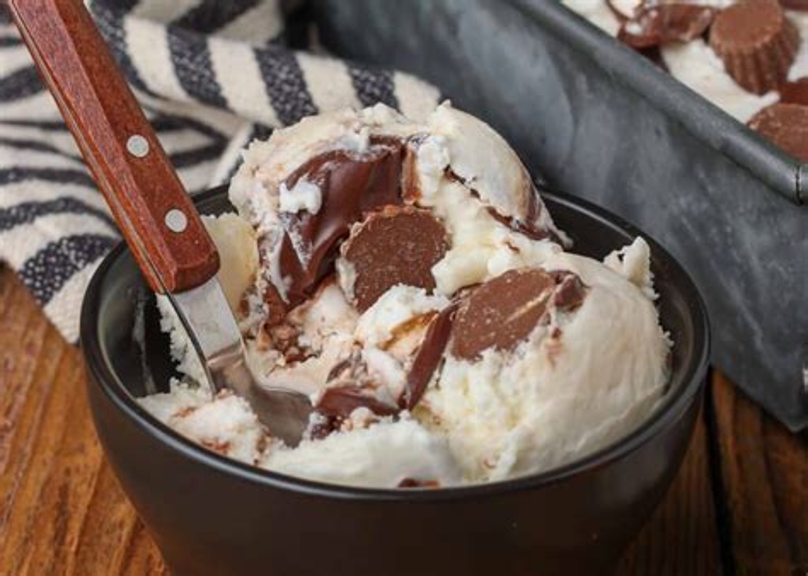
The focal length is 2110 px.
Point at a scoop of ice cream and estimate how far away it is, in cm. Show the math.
Location: (380, 183)
Endpoints: (230, 196), (534, 190)
Apparent size = sqrt((534 - 230)^2 + (196 - 190)^2) = 304 px
Actual size: about 6.0 cm
Depth = focal length * actual size / apparent size = 2110 * 6.0 / 304 = 41.6 cm
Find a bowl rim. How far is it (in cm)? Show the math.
Location: (382, 493)
Endpoints: (91, 385), (704, 375)
Apparent size = sqrt((704 - 91)^2 + (385 - 375)^2) = 613 px
Actual size: about 11.1 cm
Depth = focal length * actual size / apparent size = 2110 * 11.1 / 613 = 38.2 cm
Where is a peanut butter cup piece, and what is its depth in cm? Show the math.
Location: (502, 312)
Endpoints: (450, 351), (549, 275)
Apparent size = sqrt((549 - 450)^2 + (351 - 275)^2) = 125 px
Actual size: about 2.3 cm
Depth = focal length * actual size / apparent size = 2110 * 2.3 / 125 = 38.8 cm
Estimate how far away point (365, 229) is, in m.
0.415
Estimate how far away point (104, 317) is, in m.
0.411
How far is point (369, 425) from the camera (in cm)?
38.4
